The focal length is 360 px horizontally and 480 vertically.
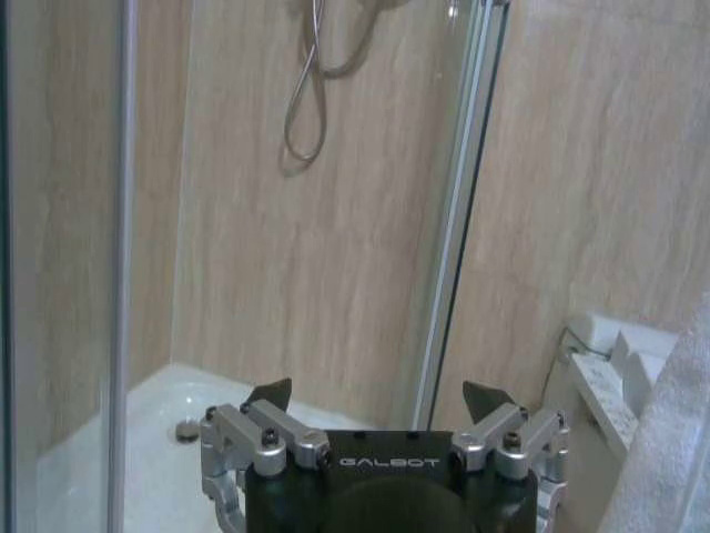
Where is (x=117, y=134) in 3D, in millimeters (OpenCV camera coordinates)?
(-239, -100, 350)

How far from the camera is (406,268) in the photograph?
43.30 inches

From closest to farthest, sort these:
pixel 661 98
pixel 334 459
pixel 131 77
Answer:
pixel 334 459, pixel 131 77, pixel 661 98

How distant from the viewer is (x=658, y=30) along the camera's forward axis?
3.201 ft

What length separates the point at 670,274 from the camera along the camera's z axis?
103.7 centimetres

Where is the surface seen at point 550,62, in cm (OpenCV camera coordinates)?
(53.5, -44.0, 101.4)

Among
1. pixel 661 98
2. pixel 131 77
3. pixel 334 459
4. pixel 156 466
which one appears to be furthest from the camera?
pixel 661 98

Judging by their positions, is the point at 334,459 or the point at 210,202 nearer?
the point at 334,459

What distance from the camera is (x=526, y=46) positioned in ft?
3.334

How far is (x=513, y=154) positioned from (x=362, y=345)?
619mm

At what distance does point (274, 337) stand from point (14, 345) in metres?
0.806

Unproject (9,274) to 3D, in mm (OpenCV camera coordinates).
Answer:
(-340, 3, 346)

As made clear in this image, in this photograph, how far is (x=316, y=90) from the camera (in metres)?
1.075

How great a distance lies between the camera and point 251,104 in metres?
1.096

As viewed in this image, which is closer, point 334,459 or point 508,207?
point 334,459

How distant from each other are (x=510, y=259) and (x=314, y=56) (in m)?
0.738

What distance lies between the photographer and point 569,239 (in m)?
1.054

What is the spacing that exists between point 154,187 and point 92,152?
20.4cm

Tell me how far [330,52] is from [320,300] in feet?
1.829

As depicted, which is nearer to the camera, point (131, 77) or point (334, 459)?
point (334, 459)

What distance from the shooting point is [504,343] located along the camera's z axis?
1097 millimetres

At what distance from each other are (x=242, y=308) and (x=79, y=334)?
42.0 cm

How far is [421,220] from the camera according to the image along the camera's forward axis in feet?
3.558
